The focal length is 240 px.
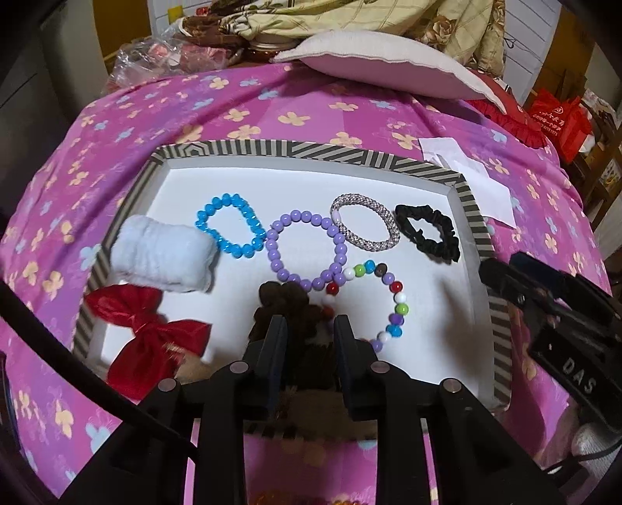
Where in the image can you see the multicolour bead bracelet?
(400, 308)

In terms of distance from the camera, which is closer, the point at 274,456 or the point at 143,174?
the point at 274,456

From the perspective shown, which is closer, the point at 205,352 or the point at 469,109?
the point at 205,352

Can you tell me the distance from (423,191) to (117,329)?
329 mm

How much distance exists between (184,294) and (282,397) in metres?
0.11

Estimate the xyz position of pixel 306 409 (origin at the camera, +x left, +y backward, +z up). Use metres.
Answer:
(0.003, -0.104, -0.075)

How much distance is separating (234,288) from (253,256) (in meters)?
0.03

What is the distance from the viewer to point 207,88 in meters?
0.35

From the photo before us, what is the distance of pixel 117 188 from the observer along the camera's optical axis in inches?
8.29

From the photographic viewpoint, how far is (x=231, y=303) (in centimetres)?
16.9

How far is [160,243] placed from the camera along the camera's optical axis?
14.5 centimetres

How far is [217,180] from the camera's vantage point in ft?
0.73

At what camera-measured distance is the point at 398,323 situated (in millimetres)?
164

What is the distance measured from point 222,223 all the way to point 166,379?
0.16 metres

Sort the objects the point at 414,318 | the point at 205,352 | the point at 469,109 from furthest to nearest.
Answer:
the point at 469,109
the point at 414,318
the point at 205,352

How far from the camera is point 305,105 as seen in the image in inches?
12.24

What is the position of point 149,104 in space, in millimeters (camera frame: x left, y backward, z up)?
(338, -331, 326)

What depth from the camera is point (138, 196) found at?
185 mm
